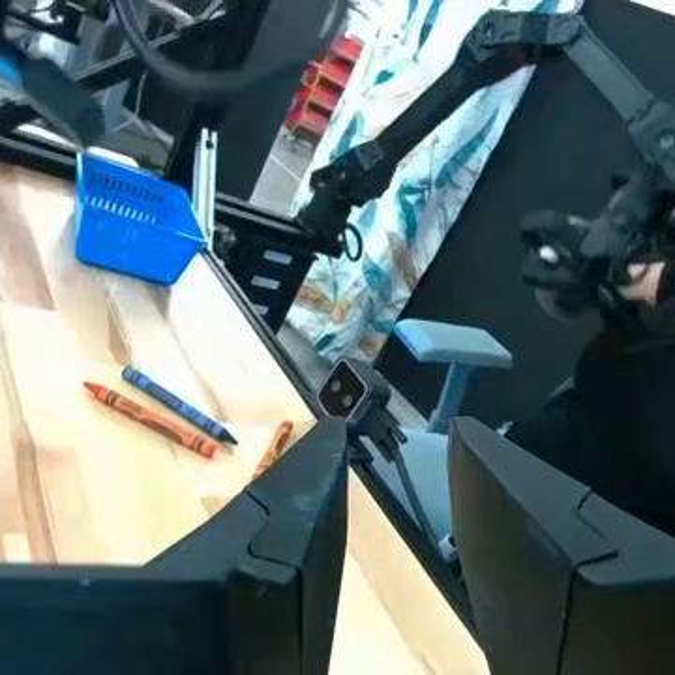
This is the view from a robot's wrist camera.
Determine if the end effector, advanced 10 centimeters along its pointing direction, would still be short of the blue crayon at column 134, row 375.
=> Yes
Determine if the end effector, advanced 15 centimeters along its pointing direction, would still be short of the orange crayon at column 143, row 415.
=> Yes
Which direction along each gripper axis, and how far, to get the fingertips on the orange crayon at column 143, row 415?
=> You'd move 143 millimeters to the left, 121 millimeters down and 251 millimeters forward.
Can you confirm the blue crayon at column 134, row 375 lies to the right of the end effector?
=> No
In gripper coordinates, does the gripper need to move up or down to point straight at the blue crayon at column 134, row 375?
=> In the gripper's frame, the vertical direction toward the blue crayon at column 134, row 375 is down.
